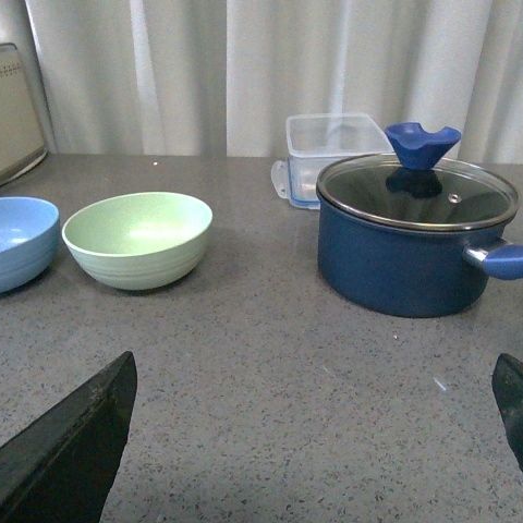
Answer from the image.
How far is the lid at pixel 479,193 beyond where the jaws currently end, along the gripper axis? Use cm.

26.7

Please report the left/right offset of the green bowl at pixel 141,240 from the gripper. Use cm.

14.5 left

Should the hand be moved left or right to match up with the lid at pixel 479,193?

right

I need the approach-axis distance from the fingertips to the green bowl at pixel 141,240. Use cm.

33.1

